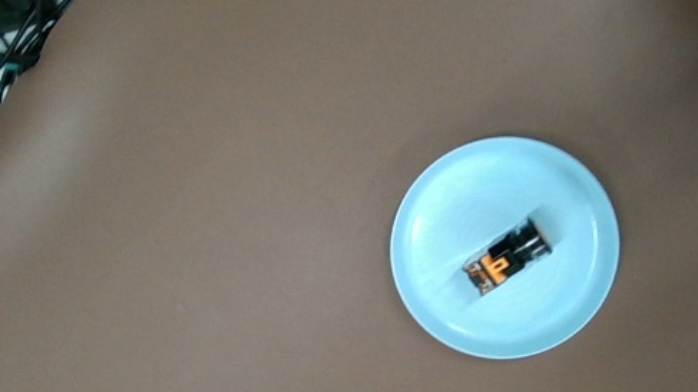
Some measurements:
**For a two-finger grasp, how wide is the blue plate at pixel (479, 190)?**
About 7.3 in across.

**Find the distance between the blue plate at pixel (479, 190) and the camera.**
Approximately 18.4 in.

